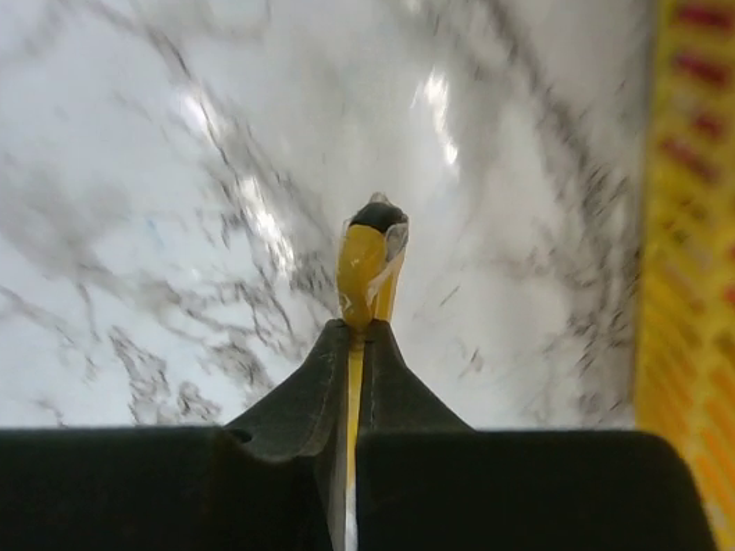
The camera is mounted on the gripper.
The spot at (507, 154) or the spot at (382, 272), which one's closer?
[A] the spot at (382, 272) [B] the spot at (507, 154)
[A]
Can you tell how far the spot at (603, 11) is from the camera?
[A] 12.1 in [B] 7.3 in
[B]
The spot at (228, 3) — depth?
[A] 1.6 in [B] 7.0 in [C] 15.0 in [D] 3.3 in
[B]
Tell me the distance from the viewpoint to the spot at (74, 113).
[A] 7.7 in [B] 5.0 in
[A]
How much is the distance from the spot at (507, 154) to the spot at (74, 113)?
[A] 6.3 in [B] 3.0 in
[A]
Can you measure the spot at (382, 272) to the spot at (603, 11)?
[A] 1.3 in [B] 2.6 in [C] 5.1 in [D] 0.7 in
[C]
